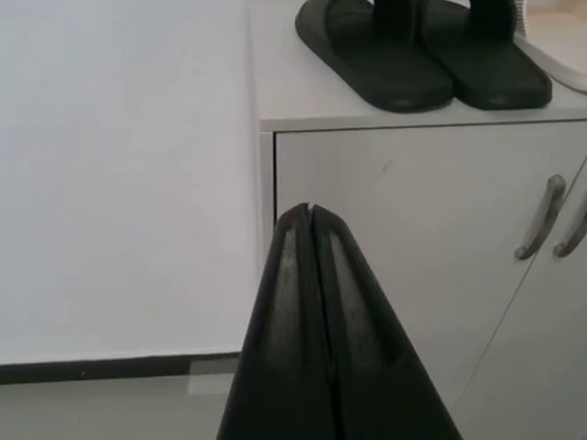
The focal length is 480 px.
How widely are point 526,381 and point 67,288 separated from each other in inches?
30.71

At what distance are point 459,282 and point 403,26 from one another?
26.0 cm

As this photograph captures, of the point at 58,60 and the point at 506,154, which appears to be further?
the point at 58,60

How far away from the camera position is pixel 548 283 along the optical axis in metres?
0.53

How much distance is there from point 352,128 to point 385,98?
3.3 centimetres

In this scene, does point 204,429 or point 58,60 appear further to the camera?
point 204,429

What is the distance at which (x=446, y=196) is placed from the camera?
424 mm

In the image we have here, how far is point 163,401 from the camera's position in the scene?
40.17 inches

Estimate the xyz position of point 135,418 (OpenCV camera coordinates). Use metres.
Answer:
(-0.344, 0.432, 0.992)

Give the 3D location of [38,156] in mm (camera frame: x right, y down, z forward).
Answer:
(-380, -95, 688)

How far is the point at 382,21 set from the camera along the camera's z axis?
454 millimetres

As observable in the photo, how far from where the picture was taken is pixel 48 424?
0.97m

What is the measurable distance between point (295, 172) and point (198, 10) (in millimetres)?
335

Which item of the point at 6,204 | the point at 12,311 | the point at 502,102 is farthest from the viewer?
the point at 12,311

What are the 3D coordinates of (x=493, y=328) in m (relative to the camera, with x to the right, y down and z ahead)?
(0.237, 0.131, 0.575)

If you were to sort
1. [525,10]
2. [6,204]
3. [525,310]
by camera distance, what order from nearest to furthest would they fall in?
[525,10]
[525,310]
[6,204]

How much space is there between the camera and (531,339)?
599 mm

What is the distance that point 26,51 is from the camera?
1.965 ft

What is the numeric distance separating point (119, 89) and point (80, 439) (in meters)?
0.74

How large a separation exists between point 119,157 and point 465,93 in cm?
51.2

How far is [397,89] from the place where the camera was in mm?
365

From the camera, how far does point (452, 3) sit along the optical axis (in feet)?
1.67

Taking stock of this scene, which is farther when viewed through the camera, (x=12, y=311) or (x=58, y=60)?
(x=12, y=311)
